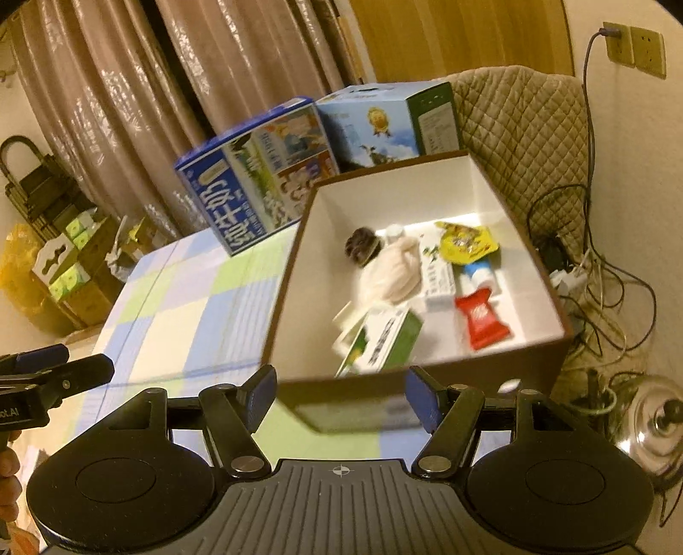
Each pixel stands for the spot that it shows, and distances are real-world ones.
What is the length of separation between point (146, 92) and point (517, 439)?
1835 mm

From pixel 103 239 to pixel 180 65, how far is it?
931 millimetres

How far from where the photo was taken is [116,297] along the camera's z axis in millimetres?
1215

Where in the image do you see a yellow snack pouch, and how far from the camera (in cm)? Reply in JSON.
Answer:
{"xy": [465, 243], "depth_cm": 40.5}

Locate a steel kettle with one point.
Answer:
[653, 423]

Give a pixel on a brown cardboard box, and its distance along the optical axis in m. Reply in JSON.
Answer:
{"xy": [469, 374], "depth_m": 0.214}

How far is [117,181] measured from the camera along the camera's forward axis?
59.15 inches

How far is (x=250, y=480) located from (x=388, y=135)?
1.766 feet

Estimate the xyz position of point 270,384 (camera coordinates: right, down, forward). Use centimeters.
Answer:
(-2.6, 3.3, 11.6)

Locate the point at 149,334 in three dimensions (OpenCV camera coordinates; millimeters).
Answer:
(-380, 76, 556)

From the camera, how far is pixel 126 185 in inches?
60.04

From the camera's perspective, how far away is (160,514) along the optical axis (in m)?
0.04

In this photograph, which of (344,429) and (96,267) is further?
(96,267)

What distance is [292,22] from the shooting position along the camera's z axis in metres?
0.99

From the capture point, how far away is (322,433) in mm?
322

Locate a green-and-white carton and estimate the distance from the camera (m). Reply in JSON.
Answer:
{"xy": [380, 342], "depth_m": 0.315}

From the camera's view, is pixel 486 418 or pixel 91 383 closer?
pixel 486 418

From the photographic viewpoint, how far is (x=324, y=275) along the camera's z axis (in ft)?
1.45

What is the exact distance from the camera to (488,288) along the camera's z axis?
344mm

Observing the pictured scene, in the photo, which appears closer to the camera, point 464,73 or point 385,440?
point 385,440

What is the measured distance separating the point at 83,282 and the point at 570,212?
5.731 feet

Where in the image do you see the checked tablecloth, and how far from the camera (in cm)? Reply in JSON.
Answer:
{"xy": [179, 312], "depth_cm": 56.9}

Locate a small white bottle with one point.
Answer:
(394,233)
